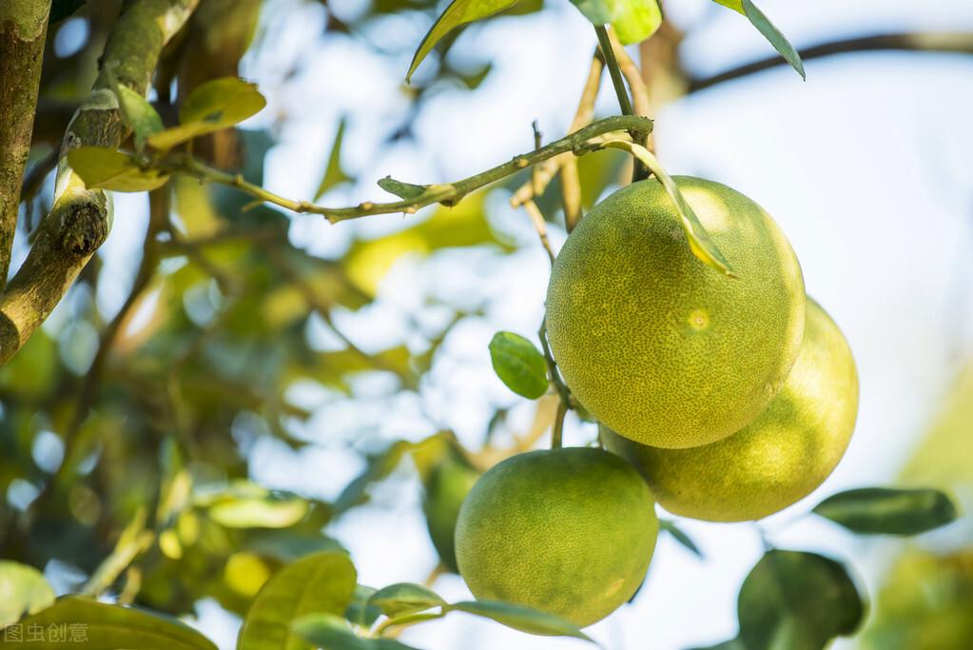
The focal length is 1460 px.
- the yellow-green leaf at (x=683, y=210) major axis length: 8.0 centimeters
- the thin twig at (x=428, y=192) width (real): 0.6 centimeters
- true length of the thin twig at (x=428, y=192): 23.3 centimeters
- the green pomelo fruit at (x=675, y=314) width, estimated: 13.8 centimeters
- object width the fruit stem at (x=620, y=93): 0.7 centimeters
